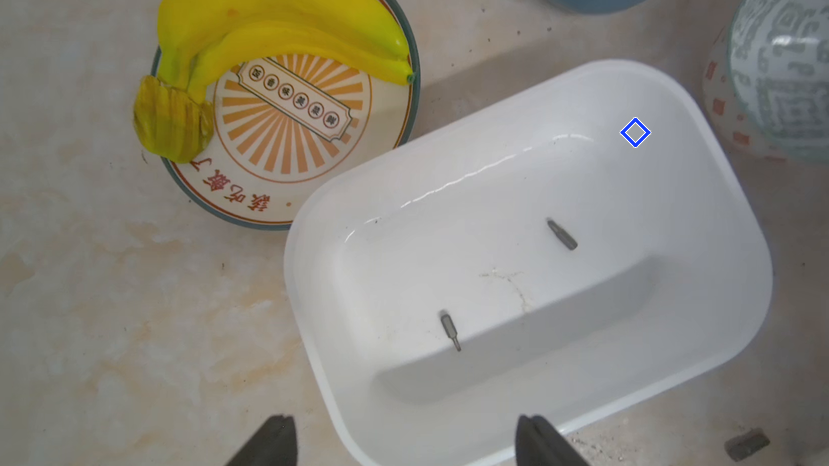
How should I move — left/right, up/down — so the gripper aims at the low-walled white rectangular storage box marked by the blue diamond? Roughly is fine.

That's 141 mm to the right and 45 mm up.

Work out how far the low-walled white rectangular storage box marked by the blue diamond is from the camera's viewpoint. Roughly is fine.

Its depth is about 197 mm.

